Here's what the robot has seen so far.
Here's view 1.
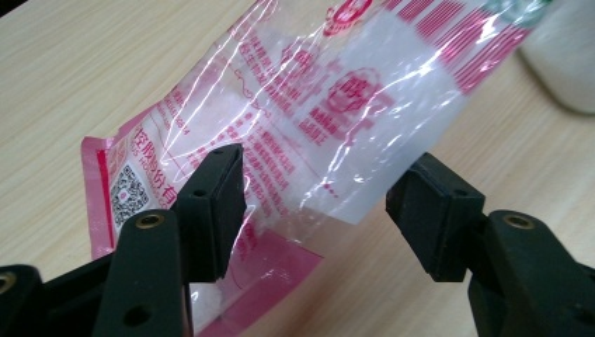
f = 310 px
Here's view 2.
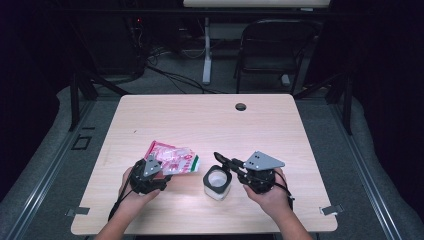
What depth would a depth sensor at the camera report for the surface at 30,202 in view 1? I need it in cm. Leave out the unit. 20.1
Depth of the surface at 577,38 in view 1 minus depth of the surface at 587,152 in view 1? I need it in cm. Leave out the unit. 3.0
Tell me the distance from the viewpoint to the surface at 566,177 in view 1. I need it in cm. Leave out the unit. 14.5
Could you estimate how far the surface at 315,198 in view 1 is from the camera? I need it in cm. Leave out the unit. 8.6
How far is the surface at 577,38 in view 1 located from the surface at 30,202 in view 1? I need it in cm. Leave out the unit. 35.7
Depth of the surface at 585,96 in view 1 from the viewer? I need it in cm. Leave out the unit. 16.0
